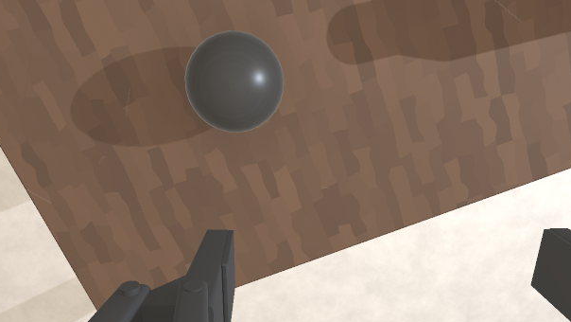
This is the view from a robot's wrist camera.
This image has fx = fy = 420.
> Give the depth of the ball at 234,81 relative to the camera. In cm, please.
21.5 cm
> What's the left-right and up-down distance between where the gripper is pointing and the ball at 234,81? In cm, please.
left 5.7 cm; up 5.0 cm
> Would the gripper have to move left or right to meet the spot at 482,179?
right
